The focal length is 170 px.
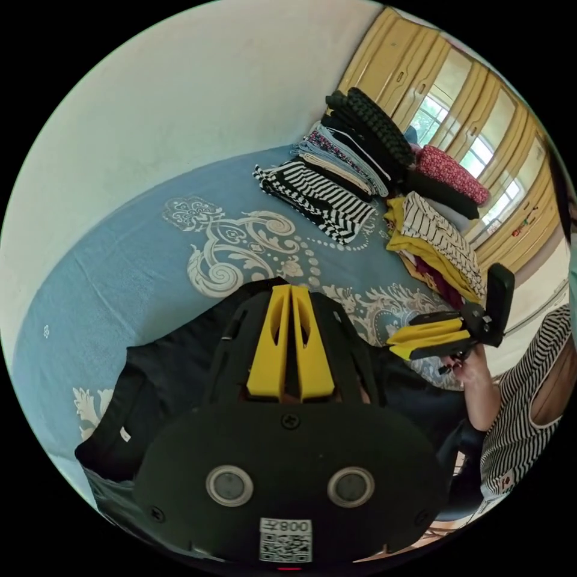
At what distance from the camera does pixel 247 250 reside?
324 millimetres

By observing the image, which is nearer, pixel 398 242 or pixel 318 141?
pixel 398 242

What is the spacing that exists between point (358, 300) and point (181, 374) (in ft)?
1.15

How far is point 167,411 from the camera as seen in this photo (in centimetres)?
15.8

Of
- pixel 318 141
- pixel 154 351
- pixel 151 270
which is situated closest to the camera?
pixel 154 351

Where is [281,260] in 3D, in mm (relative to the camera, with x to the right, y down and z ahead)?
(-21, -65, 338)

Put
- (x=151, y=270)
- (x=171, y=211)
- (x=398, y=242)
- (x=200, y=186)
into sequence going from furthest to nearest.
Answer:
1. (x=398, y=242)
2. (x=200, y=186)
3. (x=171, y=211)
4. (x=151, y=270)

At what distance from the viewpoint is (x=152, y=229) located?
0.27 m

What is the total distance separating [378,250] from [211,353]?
500mm

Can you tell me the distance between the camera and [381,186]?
0.58 meters

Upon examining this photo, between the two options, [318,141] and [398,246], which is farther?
[318,141]

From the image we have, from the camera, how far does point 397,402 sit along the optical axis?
0.26m

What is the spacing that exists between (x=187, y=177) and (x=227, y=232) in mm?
286

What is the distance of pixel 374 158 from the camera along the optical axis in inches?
20.68

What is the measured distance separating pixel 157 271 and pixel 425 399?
0.62 metres

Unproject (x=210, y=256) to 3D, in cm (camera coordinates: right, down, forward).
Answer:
(-15.2, -6.7, 29.1)

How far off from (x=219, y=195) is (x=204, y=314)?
1.064ft

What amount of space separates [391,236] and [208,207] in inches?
23.65

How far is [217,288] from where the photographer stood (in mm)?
268

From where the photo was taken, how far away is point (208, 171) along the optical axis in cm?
41.6

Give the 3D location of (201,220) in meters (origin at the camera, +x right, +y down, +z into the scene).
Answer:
(-0.201, -0.160, 0.322)

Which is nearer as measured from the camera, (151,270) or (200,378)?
(200,378)

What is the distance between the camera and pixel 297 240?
1.245 ft
